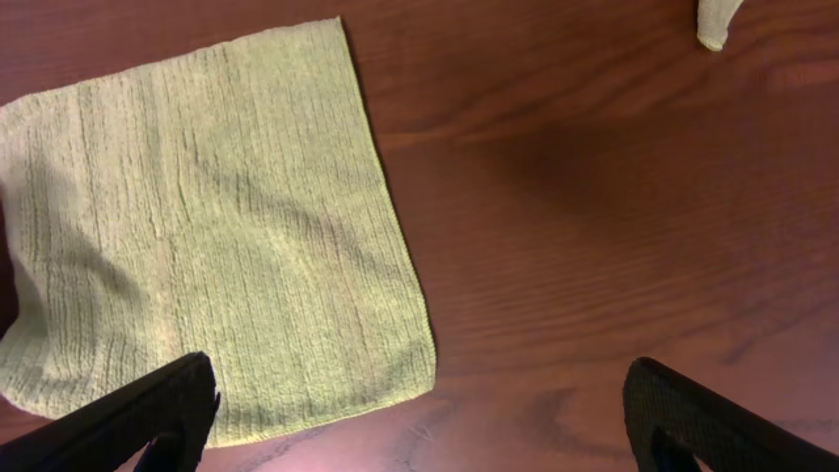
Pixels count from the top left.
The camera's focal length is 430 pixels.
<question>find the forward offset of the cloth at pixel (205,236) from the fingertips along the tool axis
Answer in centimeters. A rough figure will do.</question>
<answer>21 centimeters.</answer>
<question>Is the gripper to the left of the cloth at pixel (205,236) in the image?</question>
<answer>no</answer>
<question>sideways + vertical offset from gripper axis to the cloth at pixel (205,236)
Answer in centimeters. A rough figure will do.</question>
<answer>Left by 16 centimeters / down by 6 centimeters.</answer>
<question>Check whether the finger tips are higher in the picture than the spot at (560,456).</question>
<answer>Yes.</answer>
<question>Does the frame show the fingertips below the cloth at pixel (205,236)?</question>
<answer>Yes.</answer>
